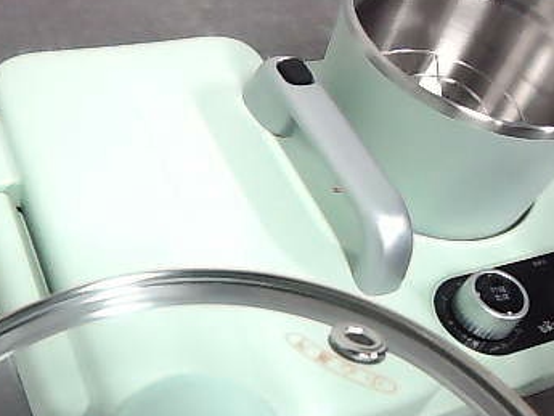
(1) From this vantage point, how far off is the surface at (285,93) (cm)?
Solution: around 38.5 centimetres
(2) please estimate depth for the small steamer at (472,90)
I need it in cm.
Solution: around 48.8 centimetres
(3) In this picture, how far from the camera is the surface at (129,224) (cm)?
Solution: around 34.2 centimetres
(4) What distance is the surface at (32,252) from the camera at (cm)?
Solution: around 33.8 centimetres
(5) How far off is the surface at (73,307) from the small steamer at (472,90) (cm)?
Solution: around 36.6 centimetres
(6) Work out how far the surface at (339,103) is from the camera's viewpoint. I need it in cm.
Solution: around 41.7 centimetres
